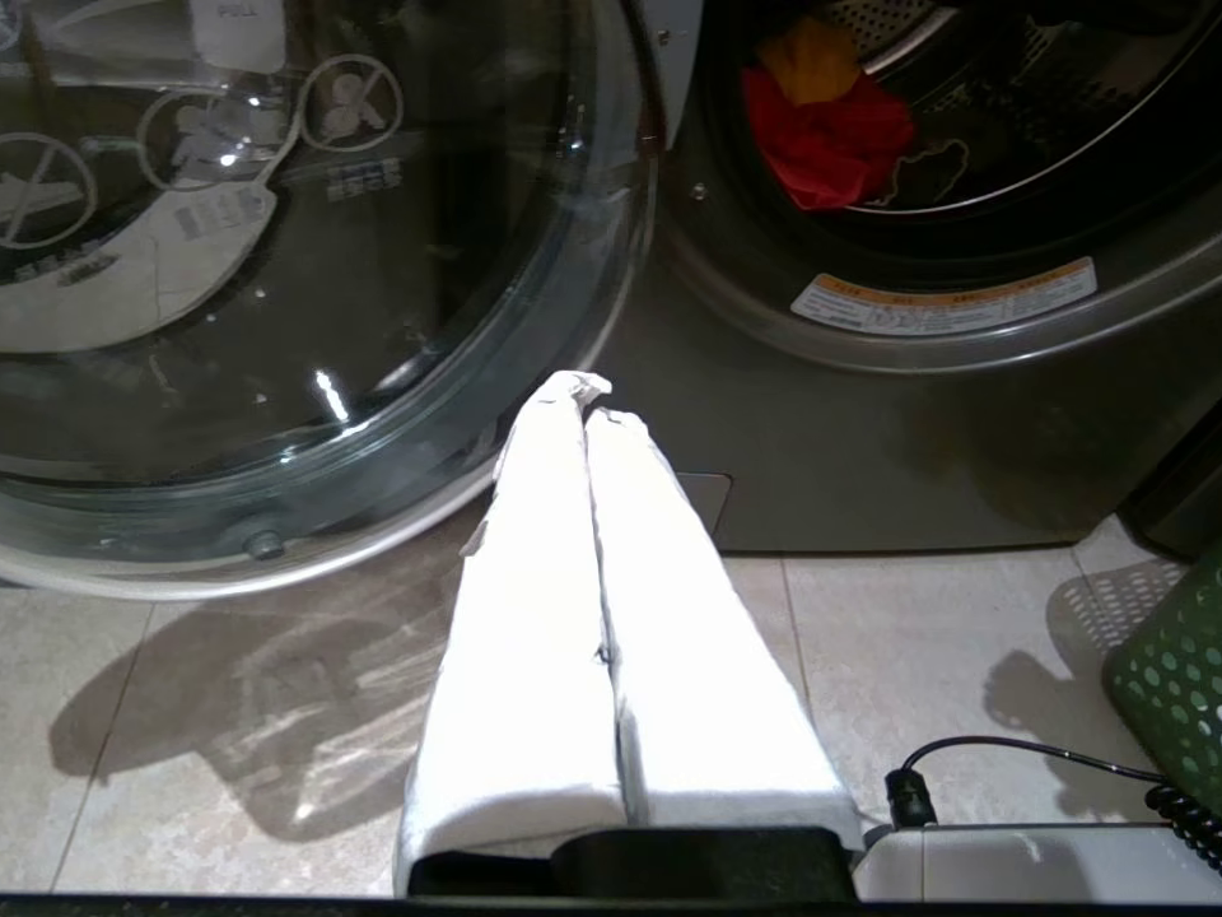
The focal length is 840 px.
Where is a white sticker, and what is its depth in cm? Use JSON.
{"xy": [853, 307], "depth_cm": 66.9}
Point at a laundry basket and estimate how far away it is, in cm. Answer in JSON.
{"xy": [1214, 666], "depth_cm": 66.2}
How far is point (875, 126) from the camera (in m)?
0.744
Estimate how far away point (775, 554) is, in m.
0.892
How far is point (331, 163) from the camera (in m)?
0.406
